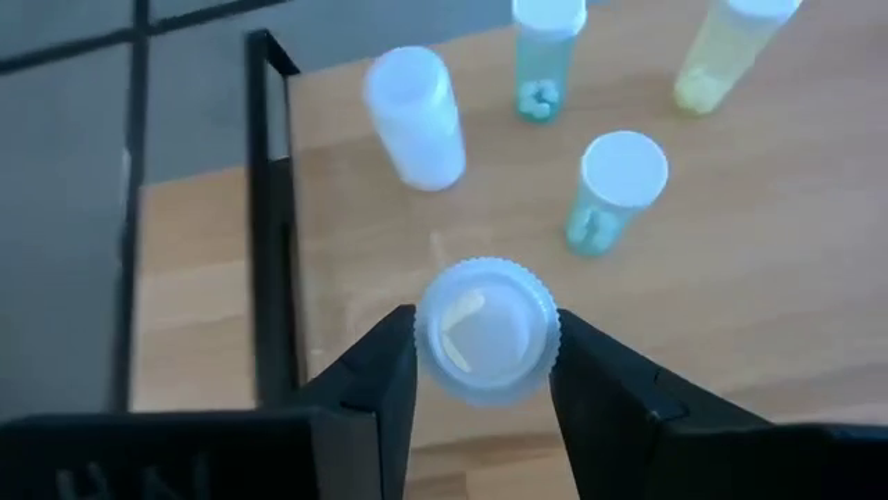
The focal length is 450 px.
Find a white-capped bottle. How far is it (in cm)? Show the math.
Location: (487, 334)
Endpoints: (422, 298), (553, 364)
Size in pixels = √((553 − 422)² + (364 − 298)²) = 147 px
Real size ≈ 3.1 cm
Distance from the camera = focal length × real size / size in pixels = 450 × 3.1 / 147 = 9.5 cm
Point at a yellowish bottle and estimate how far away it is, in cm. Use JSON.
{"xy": [729, 56], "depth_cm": 17.3}
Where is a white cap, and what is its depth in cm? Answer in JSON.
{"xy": [615, 190], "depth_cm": 13.9}
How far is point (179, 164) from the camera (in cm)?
143.8
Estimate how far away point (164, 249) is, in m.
0.391
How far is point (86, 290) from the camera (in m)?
1.360
